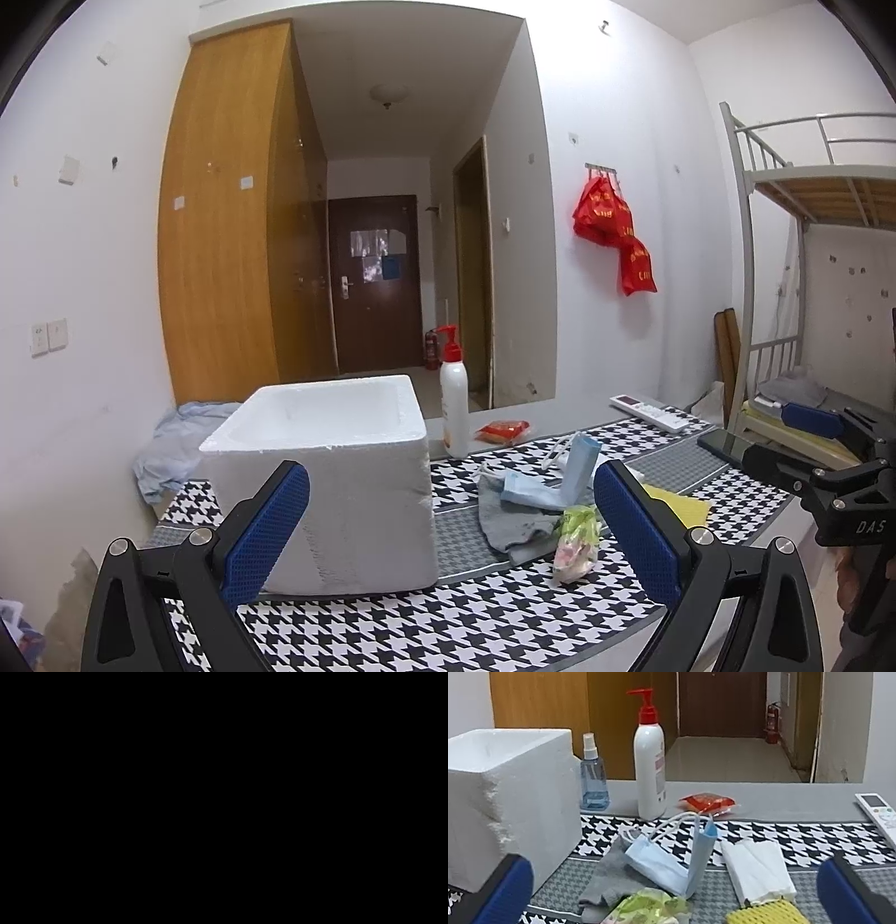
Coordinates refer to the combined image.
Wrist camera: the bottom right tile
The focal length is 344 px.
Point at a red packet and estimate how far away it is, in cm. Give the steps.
Position in the image: (707, 804)
Edges: (679, 800), (734, 807)
Span in pixels = √((734 − 679)² + (807 − 800)²) = 55 px
Actual span ≈ 9.3 cm
Depth = focal length × actual span / span in pixels = 344 × 9.3 / 55 = 58.2 cm
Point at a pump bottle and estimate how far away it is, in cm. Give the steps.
Position in the image: (650, 775)
Edges: (645, 688), (653, 820)
Span in pixels = √((653 − 645)² + (820 − 688)²) = 132 px
Actual span ≈ 20.1 cm
Depth = focal length × actual span / span in pixels = 344 × 20.1 / 132 = 52.4 cm
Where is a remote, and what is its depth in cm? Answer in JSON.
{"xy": [890, 823], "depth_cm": 43.3}
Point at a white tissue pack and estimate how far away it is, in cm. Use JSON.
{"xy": [758, 871], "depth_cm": 36.5}
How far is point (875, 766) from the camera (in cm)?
132.6
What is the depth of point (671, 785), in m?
0.67
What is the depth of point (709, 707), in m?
4.04
